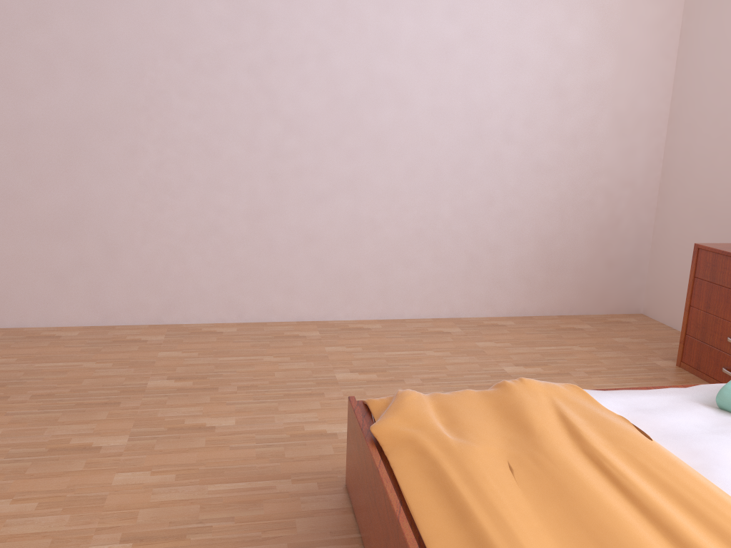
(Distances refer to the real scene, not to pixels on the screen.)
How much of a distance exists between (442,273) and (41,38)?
7.99ft

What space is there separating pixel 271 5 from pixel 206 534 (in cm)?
260

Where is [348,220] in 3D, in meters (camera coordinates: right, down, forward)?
(-0.10, -0.31, 3.59)

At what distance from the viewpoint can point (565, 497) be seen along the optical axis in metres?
1.36

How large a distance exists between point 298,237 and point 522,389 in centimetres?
194

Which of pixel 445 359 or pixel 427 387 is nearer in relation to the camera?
pixel 427 387

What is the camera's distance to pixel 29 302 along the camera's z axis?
3358 mm

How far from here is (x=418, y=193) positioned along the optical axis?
3630 mm

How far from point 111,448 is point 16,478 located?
0.29 m

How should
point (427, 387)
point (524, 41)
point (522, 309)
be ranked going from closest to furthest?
1. point (427, 387)
2. point (524, 41)
3. point (522, 309)

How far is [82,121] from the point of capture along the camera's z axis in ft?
10.5

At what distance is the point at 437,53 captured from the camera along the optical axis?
347cm

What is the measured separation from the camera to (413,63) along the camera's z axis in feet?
11.4

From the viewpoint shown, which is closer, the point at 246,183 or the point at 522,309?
the point at 246,183

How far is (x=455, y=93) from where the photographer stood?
3541 mm

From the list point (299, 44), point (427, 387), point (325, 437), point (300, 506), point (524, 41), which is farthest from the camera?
point (524, 41)

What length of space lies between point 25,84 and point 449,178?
2.26 metres

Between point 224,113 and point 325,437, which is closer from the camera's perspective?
point 325,437

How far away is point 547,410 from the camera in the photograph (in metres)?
1.78

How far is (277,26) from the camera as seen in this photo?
10.8ft

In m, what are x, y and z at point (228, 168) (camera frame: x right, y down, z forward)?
(-0.73, -0.57, 3.40)

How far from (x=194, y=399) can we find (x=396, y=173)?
172 centimetres

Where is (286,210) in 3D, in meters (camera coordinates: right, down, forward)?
(-0.44, -0.35, 3.51)
